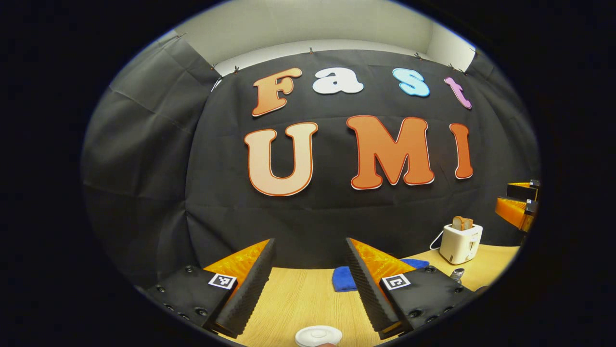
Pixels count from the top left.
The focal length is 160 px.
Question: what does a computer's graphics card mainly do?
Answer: it mainly does the heavy calculations needed to draw images and video on the screen.

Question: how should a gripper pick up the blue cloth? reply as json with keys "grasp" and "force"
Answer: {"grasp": "pinch a raised fold or edge from above", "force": "gentle but firm enough that it doesn't slip"}

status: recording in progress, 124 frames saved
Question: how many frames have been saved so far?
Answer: 124 frames have been saved so far.

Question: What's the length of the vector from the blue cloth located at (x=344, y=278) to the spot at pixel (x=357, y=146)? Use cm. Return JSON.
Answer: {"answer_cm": 57.0}

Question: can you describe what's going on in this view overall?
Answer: a fisheye camera looks past two gripper fingers at a light wooden table with a few things on it, including a white toaster, a blue cloth and a small white dish. behind the table hangs a black fabric backdrop with big colourful letters on it. part of another orange and black device pokes in at the right edge.

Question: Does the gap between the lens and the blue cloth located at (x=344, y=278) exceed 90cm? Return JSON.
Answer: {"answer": false}

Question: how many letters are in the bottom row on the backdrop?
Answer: three letters

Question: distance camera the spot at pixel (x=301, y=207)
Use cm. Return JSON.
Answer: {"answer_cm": 57.9}

